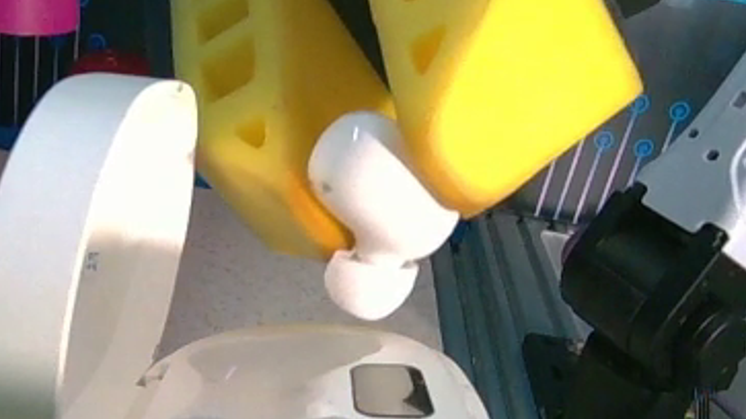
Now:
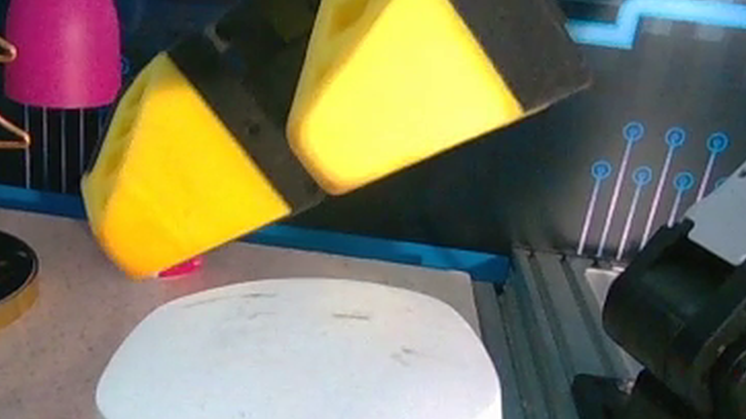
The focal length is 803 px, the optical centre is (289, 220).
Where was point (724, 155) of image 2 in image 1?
[684, 122]
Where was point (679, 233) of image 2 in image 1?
[633, 197]
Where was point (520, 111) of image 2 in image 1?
moved
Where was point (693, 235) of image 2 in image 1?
[646, 200]
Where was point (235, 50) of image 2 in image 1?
moved
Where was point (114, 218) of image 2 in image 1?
moved
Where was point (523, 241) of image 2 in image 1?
hidden
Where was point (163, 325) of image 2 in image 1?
moved
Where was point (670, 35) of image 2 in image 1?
out of view
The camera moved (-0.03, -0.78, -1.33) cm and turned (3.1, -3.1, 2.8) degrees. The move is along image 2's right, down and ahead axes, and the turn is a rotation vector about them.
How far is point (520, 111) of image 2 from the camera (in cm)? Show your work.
Match in image 1: it moved, so can't triangulate
Estimated depth ≈ 14.4 cm
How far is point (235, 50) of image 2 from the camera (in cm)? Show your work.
Match in image 1: it moved, so can't triangulate
Estimated depth ≈ 23.5 cm
